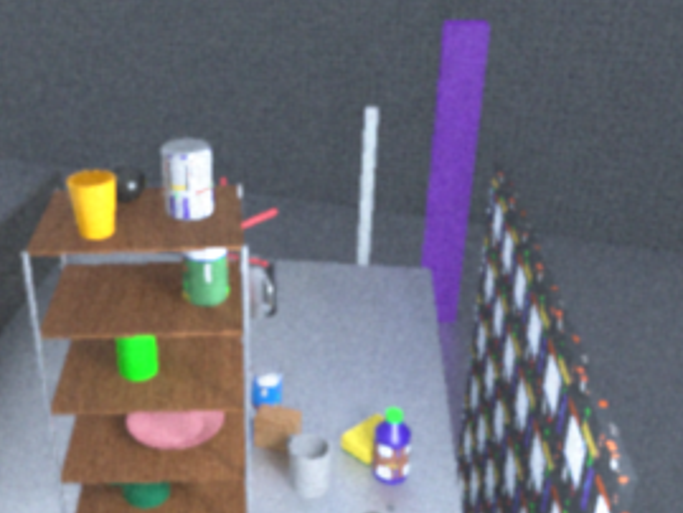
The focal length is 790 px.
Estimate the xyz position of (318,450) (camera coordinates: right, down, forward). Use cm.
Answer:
(-4.9, 38.1, 151.6)

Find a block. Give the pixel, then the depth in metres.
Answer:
[275,427], 1.559 metres

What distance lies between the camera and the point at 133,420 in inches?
54.39

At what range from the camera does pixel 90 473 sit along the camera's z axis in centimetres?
127.6

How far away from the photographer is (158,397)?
124.7cm

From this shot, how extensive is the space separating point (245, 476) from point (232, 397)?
0.476 ft

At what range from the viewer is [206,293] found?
122.0cm

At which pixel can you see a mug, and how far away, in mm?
(308, 473), 1453 mm

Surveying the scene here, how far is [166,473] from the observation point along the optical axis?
4.239 feet

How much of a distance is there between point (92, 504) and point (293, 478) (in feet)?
1.23

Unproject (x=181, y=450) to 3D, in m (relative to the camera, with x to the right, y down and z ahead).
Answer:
(-0.280, 0.349, 1.346)

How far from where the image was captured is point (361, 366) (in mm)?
1875

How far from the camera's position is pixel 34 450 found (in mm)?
1527

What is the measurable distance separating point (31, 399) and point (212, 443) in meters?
0.55

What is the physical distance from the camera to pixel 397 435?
1.49 meters

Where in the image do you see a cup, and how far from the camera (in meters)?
[92,201], 1.086 meters

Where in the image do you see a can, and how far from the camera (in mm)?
(186, 179), 1157 mm

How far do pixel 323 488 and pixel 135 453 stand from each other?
365 mm
